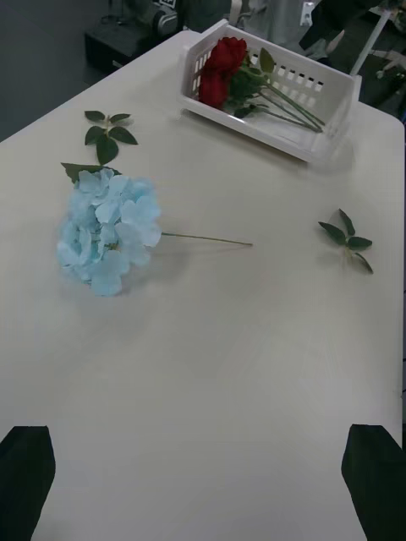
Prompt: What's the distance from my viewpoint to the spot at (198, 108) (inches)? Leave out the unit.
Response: 27.3

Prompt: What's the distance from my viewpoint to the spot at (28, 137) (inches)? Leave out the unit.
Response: 22.6

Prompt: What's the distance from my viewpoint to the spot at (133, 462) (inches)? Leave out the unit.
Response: 13.2

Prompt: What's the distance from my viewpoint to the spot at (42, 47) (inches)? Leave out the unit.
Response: 87.9

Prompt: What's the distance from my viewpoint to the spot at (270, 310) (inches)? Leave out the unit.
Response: 18.8

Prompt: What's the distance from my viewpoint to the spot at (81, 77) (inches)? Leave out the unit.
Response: 84.0

